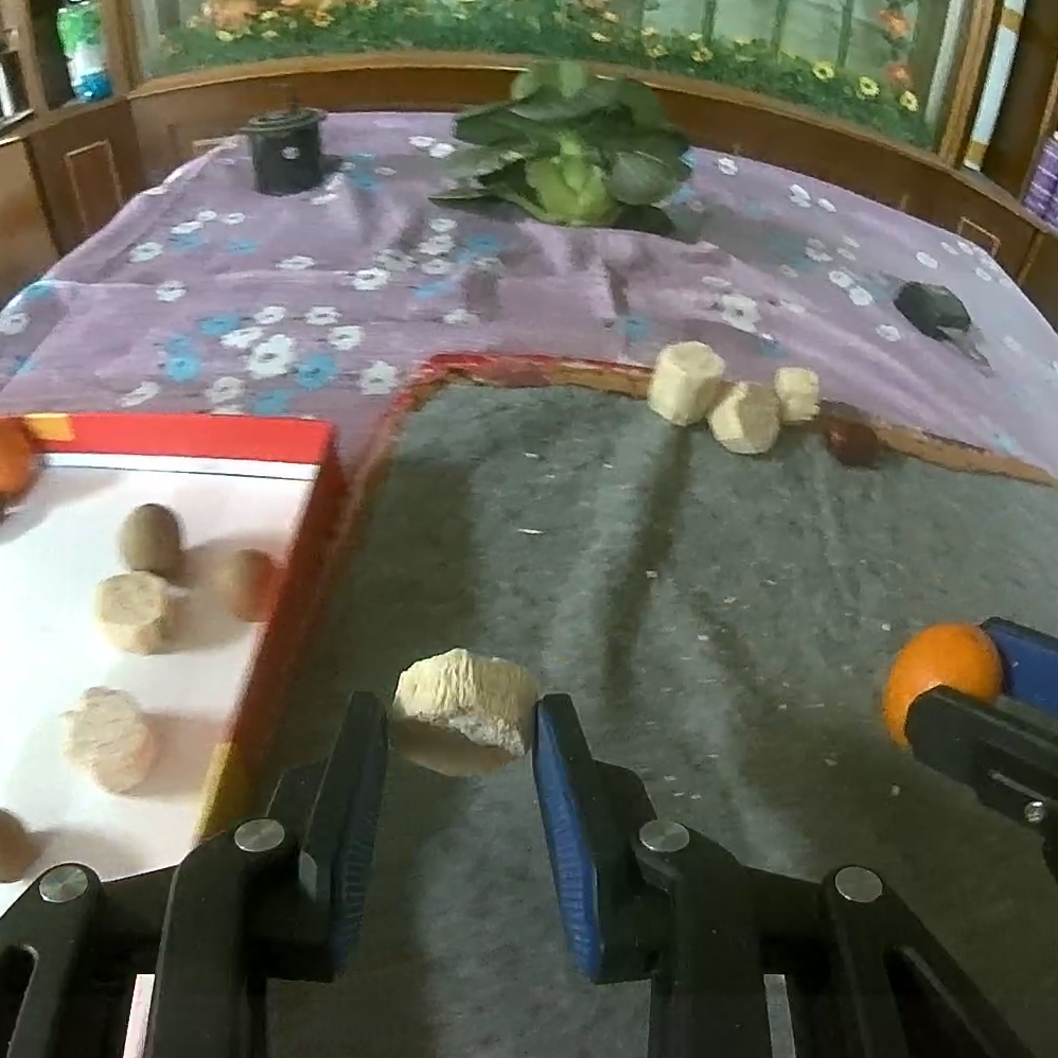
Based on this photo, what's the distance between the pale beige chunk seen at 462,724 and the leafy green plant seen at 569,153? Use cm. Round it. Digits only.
39
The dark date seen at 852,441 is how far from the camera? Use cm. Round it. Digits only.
25
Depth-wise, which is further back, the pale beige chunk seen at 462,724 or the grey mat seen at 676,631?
grey mat
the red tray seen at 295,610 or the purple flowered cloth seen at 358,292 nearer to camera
red tray
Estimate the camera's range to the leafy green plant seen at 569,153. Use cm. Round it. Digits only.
36
